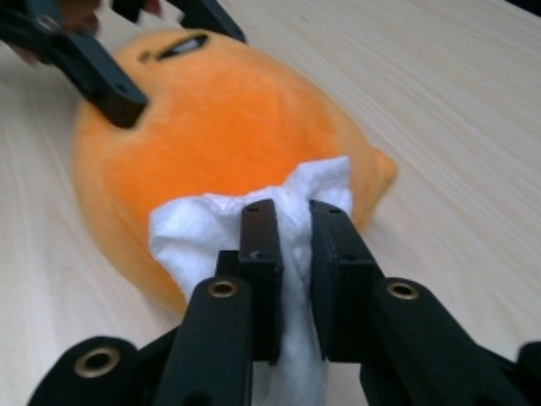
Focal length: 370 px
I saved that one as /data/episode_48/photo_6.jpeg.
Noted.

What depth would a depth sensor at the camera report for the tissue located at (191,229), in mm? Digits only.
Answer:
84
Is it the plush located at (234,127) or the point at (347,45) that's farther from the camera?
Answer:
point at (347,45)
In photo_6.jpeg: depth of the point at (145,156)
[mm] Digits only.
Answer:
112
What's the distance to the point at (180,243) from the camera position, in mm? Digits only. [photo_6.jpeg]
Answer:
84
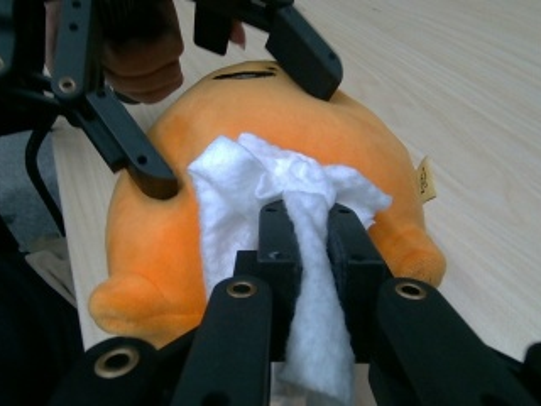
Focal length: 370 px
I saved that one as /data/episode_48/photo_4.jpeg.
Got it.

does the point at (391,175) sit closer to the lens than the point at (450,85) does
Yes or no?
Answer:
yes
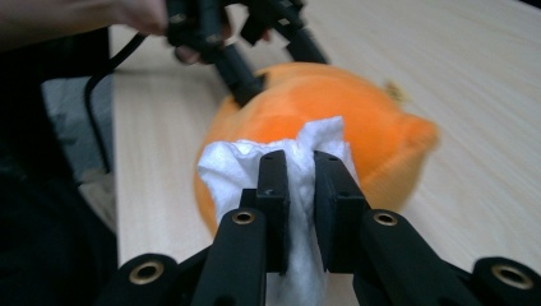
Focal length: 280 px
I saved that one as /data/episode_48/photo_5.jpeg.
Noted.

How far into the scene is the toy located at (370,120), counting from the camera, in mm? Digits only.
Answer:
117
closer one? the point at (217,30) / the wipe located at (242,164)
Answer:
wipe located at (242,164)
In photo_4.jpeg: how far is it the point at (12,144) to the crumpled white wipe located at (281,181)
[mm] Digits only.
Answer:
1781
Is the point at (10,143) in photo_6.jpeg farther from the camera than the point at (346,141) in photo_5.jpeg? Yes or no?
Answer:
yes
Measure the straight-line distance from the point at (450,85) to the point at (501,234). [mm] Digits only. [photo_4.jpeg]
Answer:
143
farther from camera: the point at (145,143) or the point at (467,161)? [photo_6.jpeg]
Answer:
point at (467,161)
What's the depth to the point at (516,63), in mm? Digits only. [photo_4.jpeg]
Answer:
296
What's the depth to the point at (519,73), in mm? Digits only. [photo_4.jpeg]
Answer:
286
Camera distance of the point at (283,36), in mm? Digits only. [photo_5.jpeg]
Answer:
212
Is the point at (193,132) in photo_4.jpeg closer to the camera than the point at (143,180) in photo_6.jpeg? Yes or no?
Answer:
no
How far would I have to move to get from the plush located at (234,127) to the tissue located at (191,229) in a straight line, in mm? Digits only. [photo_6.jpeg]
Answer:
41
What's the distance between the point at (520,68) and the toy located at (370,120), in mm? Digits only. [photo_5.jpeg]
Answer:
322
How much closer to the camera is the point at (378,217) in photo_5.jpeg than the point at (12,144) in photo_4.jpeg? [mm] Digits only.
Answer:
1437
